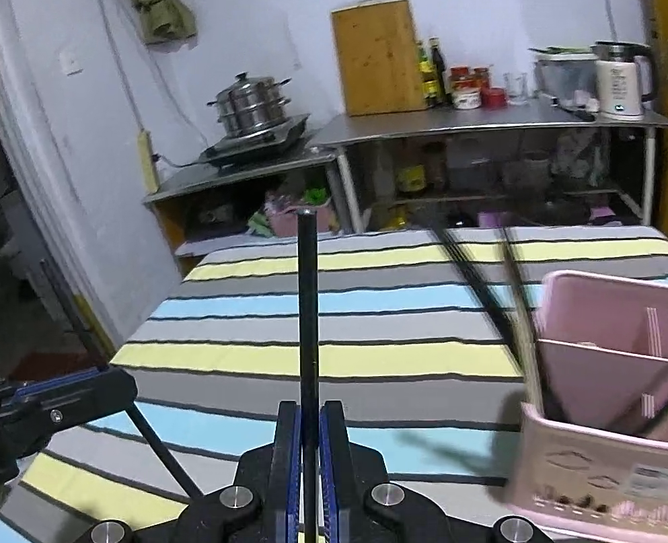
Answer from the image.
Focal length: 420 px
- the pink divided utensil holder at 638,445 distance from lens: 14.7 cm
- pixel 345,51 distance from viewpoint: 143.4 cm
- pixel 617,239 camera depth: 48.9 cm
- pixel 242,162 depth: 133.7 cm
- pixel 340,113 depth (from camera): 159.9 cm
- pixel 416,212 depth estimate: 164.1 cm
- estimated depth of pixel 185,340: 50.2 cm
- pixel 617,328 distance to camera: 22.0 cm
